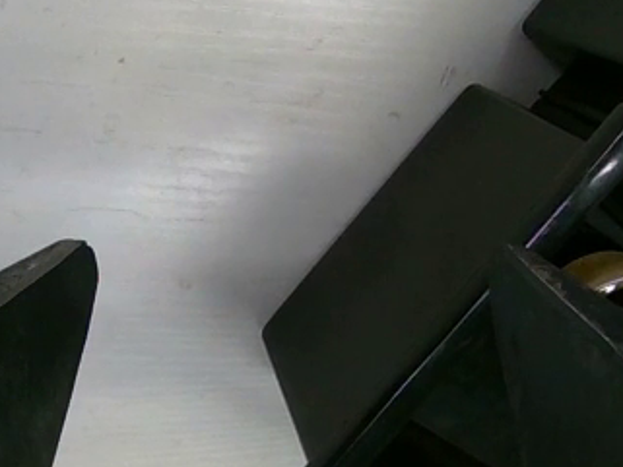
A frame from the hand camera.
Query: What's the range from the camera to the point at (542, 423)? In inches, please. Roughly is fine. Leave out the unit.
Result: 5
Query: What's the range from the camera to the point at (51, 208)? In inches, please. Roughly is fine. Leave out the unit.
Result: 8
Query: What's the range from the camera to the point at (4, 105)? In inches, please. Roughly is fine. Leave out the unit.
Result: 8
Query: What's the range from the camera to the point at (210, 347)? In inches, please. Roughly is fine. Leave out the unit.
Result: 9
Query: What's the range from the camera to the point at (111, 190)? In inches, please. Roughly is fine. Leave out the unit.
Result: 8
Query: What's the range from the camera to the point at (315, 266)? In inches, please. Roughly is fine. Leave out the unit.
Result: 9
